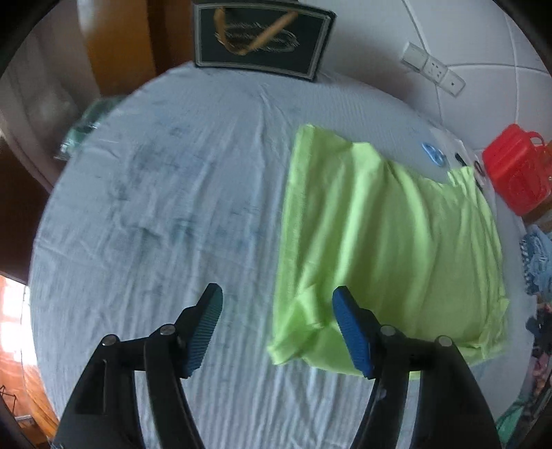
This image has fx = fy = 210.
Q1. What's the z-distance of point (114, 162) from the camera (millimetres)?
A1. Roughly 229 mm

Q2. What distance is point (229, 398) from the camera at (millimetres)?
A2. Roughly 156 mm

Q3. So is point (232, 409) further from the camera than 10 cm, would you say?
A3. Yes

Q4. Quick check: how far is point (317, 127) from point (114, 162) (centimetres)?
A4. Roughly 30.5 cm

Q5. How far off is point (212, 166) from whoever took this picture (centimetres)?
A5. Roughly 24.5 cm

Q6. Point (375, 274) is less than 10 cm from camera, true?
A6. No

